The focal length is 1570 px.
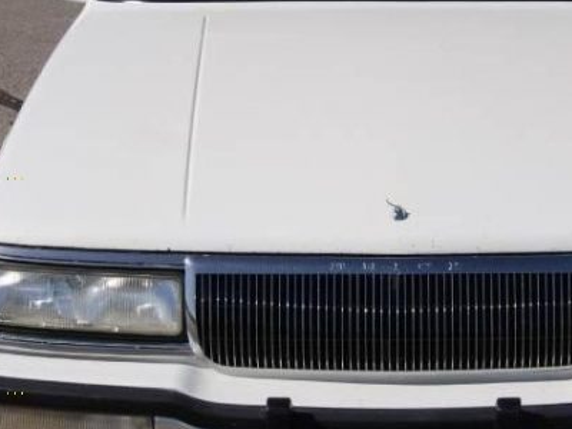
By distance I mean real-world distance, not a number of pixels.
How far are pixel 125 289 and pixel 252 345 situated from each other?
0.97ft

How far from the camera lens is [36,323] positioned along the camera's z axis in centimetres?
340

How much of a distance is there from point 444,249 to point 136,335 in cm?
67

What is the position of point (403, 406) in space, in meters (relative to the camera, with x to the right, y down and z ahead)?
(0.24, 0.39, 3.21)

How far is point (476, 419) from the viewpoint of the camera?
10.4 ft

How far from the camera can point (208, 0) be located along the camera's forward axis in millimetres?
4440

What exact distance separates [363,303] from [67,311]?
0.64 metres

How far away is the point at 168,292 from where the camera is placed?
332cm

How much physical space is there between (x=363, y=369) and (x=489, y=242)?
37cm

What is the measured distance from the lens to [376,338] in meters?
3.25

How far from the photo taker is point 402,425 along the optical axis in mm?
3187

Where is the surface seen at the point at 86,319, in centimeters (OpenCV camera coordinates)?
(-42, 22, 337)

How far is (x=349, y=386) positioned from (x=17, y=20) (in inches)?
274

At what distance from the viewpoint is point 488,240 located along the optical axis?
3.24 m

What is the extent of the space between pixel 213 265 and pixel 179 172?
0.30 meters

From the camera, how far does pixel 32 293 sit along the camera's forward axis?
3.40m

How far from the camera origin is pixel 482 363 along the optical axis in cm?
325

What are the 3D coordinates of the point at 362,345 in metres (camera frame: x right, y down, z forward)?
(0.16, 0.27, 3.26)
